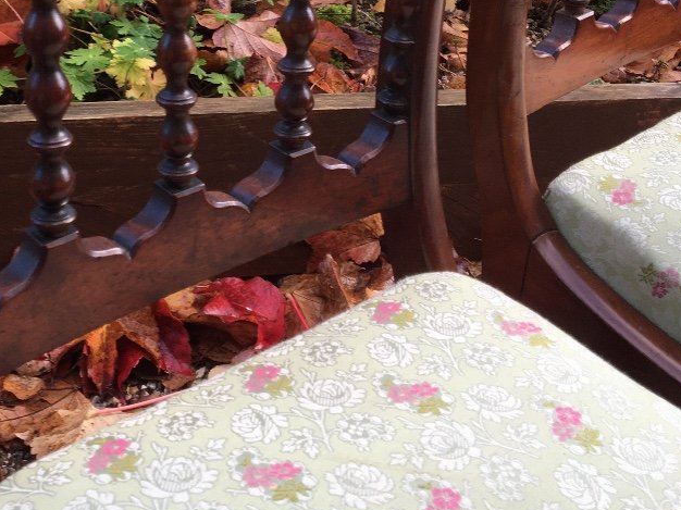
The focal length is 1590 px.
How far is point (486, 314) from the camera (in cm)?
93.4
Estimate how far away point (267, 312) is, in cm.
134.3
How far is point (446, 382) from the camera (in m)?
0.889
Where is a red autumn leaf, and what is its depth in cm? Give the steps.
Pixel: (134, 346)
Edges: (81, 365), (185, 330)
Span in the image = sqrt((185 - 81)^2 + (365 - 330)^2) = 110 px
True span ≈ 9.1 cm
Depth = focal length * true span / span in the image = 1590 * 9.1 / 110 = 131.5 cm
